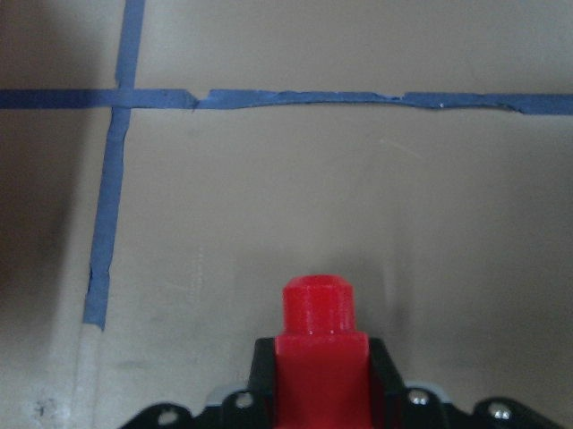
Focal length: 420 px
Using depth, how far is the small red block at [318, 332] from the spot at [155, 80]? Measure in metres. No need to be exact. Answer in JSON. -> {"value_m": 0.14}
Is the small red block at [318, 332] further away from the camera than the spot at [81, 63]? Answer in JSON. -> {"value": false}
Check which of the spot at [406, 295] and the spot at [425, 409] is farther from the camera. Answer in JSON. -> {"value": "spot at [406, 295]"}
